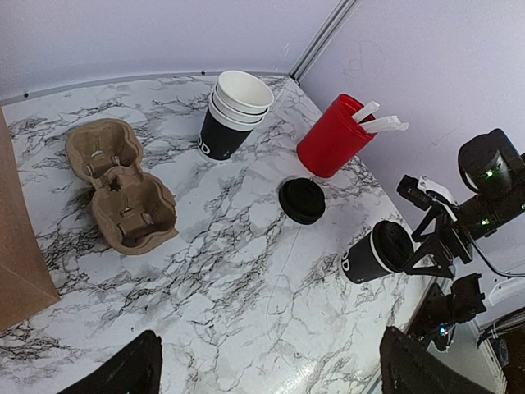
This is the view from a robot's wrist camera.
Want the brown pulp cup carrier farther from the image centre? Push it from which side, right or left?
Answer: Right.
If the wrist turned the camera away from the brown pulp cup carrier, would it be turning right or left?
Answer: Right.
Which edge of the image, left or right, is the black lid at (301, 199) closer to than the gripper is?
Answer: Right.
